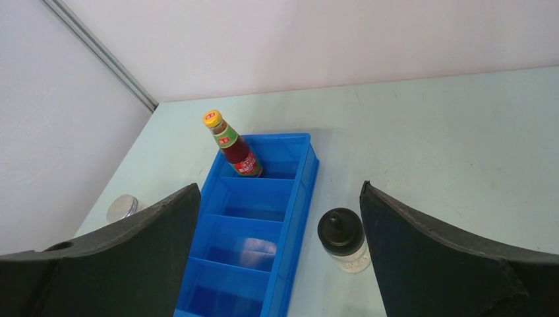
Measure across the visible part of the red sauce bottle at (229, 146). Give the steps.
Real span ~ 4.6 cm
Edge pixels: (222, 152), (241, 137)
Apparent span = sqrt((241 - 222)**2 + (152 - 137)**2) = 24 px
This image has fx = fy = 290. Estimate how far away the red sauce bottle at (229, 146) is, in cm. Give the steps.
Depth = focal length * real span / apparent span = 290 * 4.6 / 24 = 55.6 cm
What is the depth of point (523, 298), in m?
0.054
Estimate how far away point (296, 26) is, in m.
0.617
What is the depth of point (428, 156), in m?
0.518
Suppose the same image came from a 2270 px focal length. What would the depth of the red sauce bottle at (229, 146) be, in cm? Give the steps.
Depth = focal length * real span / apparent span = 2270 * 4.6 / 24 = 435.1 cm
